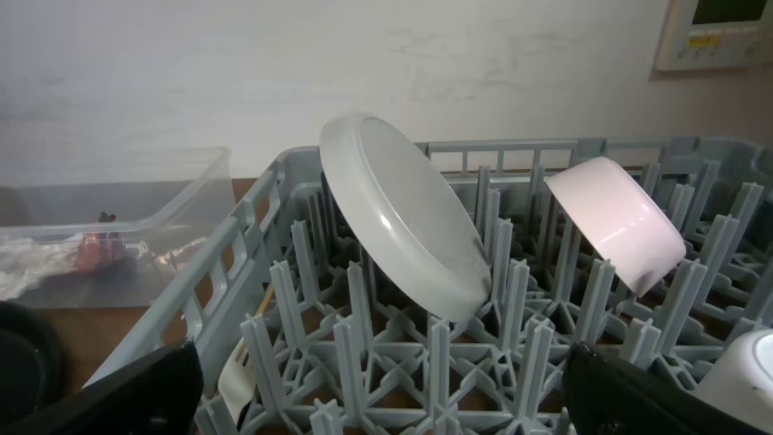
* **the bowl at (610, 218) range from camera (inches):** 11.0
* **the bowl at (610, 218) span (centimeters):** 10.1
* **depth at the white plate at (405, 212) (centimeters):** 24.8
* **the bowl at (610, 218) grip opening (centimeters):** 5.5
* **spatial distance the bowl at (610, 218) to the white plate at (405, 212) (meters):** 0.152
